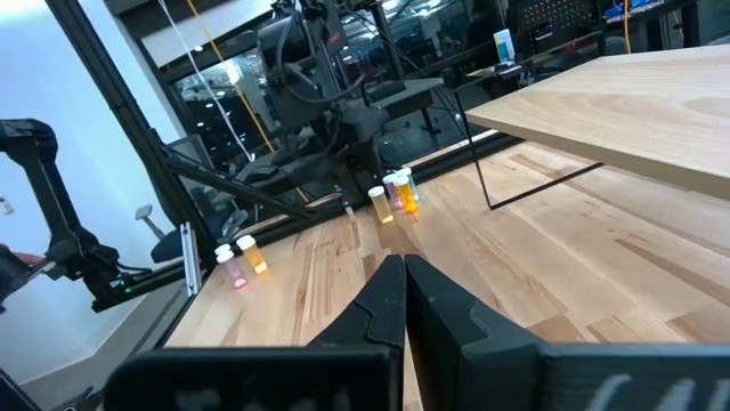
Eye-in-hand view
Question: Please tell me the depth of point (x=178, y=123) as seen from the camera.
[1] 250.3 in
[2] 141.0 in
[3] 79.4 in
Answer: [2]

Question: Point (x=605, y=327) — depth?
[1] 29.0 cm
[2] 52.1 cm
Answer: [1]

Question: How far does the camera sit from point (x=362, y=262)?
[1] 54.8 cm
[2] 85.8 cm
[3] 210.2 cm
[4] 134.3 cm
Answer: [1]

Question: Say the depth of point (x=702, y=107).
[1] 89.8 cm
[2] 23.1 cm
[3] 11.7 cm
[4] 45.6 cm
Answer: [2]

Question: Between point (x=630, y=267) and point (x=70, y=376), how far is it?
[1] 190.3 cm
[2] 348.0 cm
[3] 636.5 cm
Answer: [2]

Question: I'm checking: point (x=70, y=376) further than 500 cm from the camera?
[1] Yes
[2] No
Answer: [2]

